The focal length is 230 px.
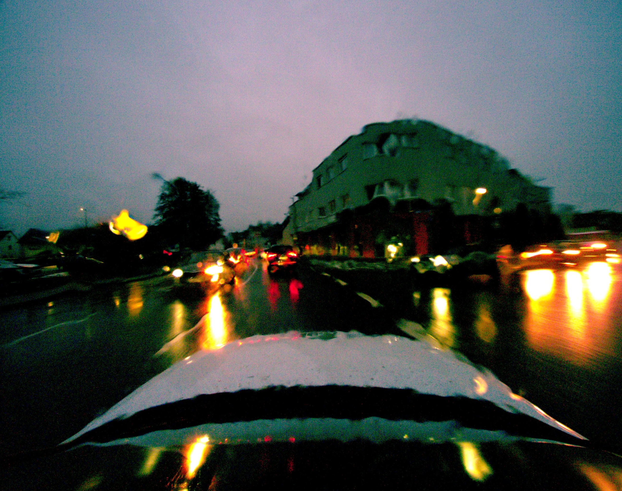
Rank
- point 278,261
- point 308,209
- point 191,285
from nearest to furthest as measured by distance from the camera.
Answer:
1. point 191,285
2. point 278,261
3. point 308,209

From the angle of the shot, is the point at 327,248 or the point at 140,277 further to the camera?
the point at 327,248

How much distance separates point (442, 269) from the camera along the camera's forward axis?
892 centimetres

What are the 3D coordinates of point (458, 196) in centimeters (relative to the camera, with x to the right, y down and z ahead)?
(1255, -409, 2033)

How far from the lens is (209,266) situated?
8.86 metres

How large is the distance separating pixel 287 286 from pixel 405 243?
11.0m

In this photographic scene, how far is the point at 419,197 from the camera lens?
17631 millimetres

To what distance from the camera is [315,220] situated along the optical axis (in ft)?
96.2

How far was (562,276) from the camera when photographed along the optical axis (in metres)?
14.8

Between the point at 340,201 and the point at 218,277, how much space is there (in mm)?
15615

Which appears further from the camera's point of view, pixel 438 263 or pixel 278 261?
pixel 278 261

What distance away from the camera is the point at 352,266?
1448cm

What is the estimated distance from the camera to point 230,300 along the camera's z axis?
6.68 metres

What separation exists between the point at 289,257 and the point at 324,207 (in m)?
13.6

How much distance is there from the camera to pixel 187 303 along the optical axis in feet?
27.2

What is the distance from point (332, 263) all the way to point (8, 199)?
68.4ft

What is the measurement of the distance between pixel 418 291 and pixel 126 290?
1917 cm

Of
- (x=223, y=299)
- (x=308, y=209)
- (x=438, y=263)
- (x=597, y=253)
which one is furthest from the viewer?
(x=308, y=209)

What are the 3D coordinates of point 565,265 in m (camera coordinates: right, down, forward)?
(15.85, 1.31, 14.77)

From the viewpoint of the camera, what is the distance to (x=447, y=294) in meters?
8.78

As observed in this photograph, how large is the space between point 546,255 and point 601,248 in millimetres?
7659

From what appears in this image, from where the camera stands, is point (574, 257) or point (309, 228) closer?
point (574, 257)

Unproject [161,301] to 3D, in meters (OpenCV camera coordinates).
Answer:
(-4.68, 1.71, 7.07)
